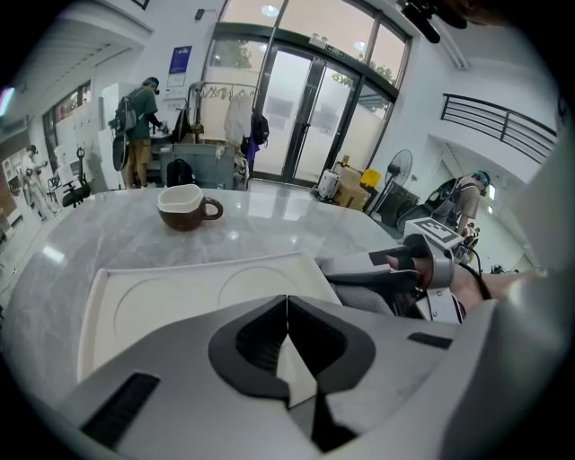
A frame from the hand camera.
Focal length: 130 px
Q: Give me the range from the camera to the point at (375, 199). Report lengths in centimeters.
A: It's about 252.4 centimeters away.
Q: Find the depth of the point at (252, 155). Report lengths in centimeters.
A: It's about 211.3 centimeters away.
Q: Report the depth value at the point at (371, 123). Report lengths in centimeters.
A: Maybe 213.8 centimeters.
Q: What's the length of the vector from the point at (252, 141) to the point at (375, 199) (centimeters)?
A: Best guess: 259.1 centimeters.
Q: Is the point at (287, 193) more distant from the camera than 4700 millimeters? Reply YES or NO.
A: NO
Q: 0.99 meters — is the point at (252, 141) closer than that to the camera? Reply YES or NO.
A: NO
